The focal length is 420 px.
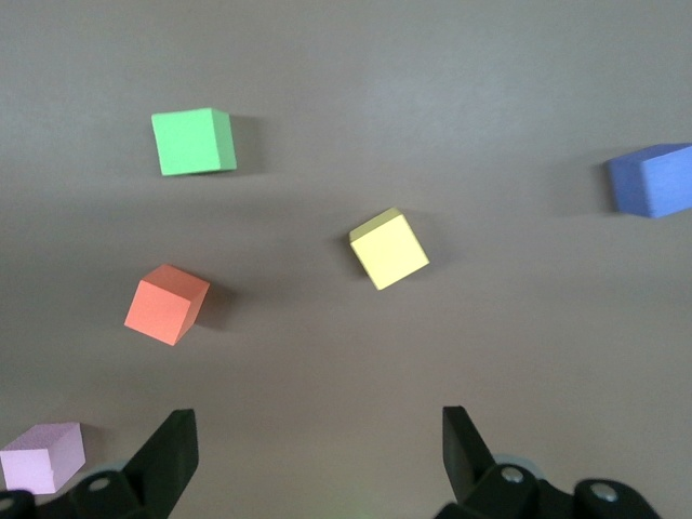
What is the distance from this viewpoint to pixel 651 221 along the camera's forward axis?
1.573 ft

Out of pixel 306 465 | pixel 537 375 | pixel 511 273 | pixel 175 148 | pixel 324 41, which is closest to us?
pixel 175 148

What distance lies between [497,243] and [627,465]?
370 millimetres

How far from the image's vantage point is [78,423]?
0.563m

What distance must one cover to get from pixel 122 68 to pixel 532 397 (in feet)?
2.053

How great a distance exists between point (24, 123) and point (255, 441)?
476 millimetres

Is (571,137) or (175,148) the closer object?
(175,148)

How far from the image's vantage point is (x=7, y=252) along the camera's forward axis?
504mm

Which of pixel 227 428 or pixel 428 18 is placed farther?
pixel 227 428

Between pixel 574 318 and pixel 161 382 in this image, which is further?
pixel 161 382

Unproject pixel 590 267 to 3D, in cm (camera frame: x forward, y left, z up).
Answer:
(49.5, -28.9, -0.8)

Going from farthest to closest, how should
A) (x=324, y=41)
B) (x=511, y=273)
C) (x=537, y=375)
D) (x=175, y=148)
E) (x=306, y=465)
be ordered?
(x=306, y=465)
(x=537, y=375)
(x=511, y=273)
(x=324, y=41)
(x=175, y=148)

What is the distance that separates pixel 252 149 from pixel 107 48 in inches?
7.24

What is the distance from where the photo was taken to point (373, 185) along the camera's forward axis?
1.559 ft

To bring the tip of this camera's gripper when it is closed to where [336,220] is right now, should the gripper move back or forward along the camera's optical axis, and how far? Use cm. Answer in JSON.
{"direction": "forward", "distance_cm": 32.3}

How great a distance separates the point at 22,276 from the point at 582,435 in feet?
2.454

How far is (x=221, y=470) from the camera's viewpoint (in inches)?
22.83

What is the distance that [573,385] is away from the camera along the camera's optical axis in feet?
1.757

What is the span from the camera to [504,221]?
48.3 cm

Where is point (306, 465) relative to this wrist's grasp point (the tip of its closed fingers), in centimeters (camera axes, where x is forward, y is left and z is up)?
(41.1, 4.7, -22.3)

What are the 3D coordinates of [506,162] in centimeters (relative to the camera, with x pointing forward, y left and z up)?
(46.6, -17.6, 11.0)

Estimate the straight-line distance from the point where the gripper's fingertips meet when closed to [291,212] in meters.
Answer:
0.347

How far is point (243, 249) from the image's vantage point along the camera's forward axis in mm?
498

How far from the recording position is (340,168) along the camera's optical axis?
471 mm

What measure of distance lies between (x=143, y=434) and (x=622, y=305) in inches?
25.34

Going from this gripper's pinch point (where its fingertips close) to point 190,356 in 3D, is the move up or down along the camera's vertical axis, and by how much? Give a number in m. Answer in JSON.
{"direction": "down", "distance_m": 0.062}

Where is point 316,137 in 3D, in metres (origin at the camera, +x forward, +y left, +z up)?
(0.463, 0.036, 0.137)
